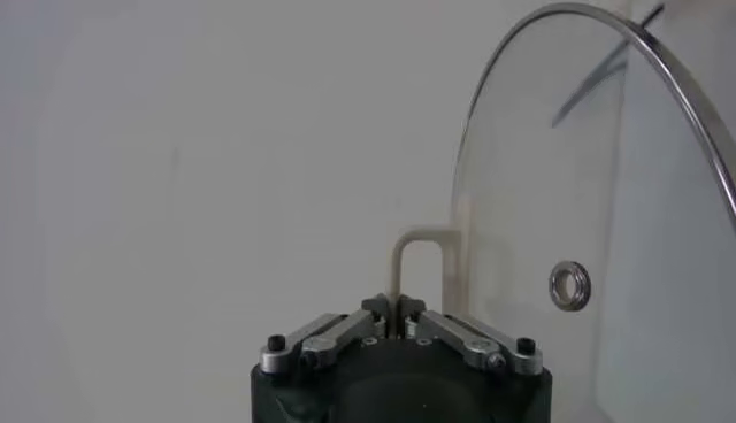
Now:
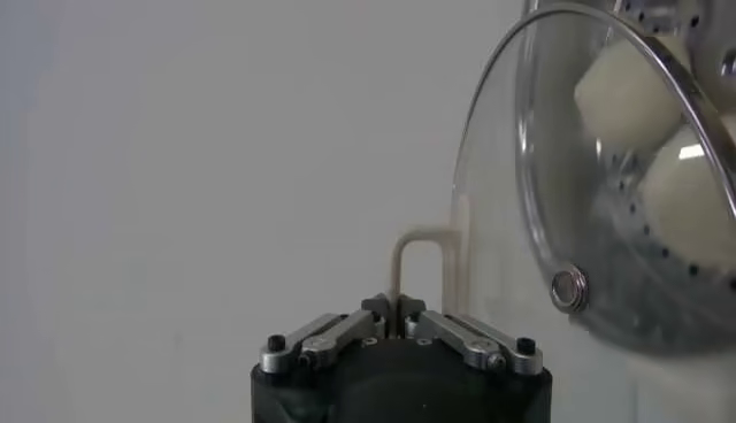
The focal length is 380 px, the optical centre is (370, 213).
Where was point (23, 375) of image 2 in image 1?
[23, 181]
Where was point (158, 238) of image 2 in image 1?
[152, 50]
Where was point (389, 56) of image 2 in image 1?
out of view
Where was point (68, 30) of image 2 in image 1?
out of view
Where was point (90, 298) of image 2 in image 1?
[86, 108]
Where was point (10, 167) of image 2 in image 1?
out of view
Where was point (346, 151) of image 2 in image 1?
out of view
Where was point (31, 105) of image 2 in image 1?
out of view
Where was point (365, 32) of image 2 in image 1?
out of view
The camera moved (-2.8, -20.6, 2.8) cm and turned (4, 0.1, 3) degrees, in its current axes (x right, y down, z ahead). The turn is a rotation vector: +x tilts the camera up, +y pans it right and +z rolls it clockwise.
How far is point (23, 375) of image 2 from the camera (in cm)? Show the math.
In image 1: (23, 181)
Lens distortion: small
Corrected for the turn = (23, 181) rotated by (-4, -0.1, -3) degrees = (22, 226)
Parallax in y = 226 − 375 = -149 px
Pixels from centre = 226 − 213 = 13 px
Depth = (focal length × move down − pixels from centre × move ahead) ÷ parallax = (380 × (-20.6) − 13 × 2.8) ÷ (-149) = (-7828 − 36.4) ÷ (-149) = -7864.4 ÷ (-149) = 52.8 cm
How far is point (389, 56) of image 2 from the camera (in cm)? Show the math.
In image 1: out of view, so can't triangulate
Depth by eye ≈ 49.1 cm
